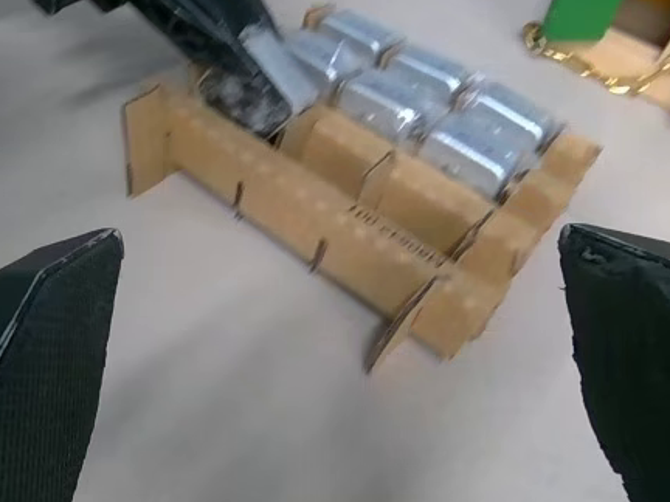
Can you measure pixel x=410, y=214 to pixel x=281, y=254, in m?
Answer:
Around 0.060 m.
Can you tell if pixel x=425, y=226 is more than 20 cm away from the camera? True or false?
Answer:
True.
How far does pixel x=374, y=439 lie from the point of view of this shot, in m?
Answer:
Around 0.227 m.
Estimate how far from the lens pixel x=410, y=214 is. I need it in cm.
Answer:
Around 27.7 cm.
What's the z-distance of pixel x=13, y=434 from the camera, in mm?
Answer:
Around 63 mm.
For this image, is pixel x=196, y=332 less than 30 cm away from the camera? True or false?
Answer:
True.
